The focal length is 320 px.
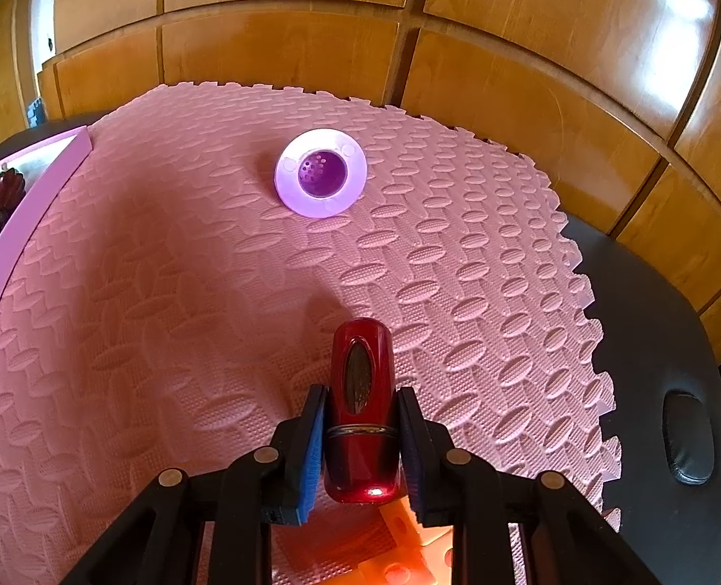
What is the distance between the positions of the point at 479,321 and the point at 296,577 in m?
0.154

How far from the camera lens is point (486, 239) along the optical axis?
8.54 inches

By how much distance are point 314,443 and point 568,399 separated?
14.8cm

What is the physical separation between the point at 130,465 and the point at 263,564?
0.298ft

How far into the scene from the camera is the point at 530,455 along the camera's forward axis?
0.124 m

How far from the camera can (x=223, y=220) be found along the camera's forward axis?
18.3 cm

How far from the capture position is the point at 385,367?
4.42 inches

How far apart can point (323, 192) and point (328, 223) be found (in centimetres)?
2.0

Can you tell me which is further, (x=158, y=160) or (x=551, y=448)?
(x=158, y=160)

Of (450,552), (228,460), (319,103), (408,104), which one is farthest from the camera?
(408,104)

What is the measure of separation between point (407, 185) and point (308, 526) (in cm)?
23.0

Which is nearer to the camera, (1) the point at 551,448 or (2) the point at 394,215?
(1) the point at 551,448

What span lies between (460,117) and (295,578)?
17.74 inches

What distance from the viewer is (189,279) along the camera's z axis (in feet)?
0.498

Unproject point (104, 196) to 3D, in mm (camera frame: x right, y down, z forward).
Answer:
(-201, -80, 182)

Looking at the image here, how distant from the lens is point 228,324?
0.462ft

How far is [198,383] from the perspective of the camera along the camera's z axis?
12.0 centimetres

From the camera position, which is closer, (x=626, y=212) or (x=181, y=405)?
(x=181, y=405)

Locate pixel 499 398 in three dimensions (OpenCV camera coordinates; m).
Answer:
(0.069, 0.052, 0.141)

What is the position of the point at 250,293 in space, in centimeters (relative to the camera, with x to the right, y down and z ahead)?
(-5.5, 0.0, 15.4)

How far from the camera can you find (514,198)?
0.881ft

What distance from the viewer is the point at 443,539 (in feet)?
0.258

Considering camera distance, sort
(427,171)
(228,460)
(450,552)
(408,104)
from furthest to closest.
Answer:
(408,104), (427,171), (228,460), (450,552)
